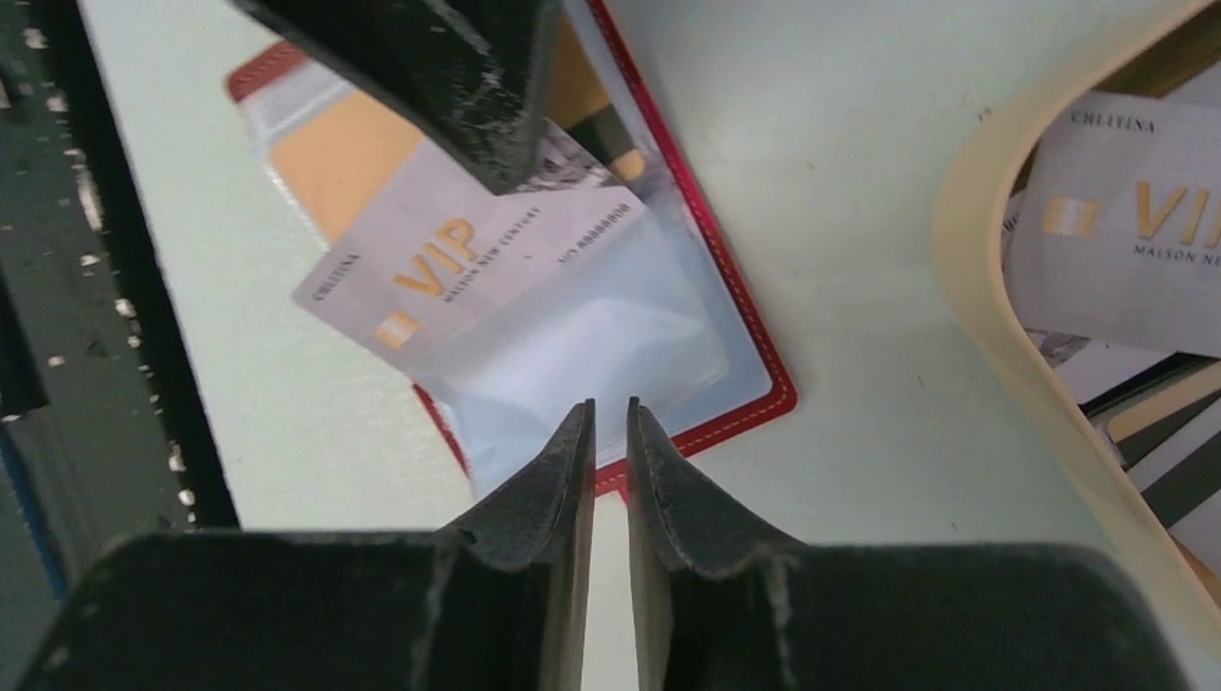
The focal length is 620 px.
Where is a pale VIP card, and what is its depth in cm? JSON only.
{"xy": [1112, 279], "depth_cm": 14.3}
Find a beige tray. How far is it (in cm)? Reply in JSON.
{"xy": [985, 172], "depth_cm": 13.8}
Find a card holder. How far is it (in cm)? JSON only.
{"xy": [333, 137], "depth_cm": 15.9}
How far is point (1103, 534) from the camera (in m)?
0.19
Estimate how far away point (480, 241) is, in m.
0.17
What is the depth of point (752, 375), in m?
0.18
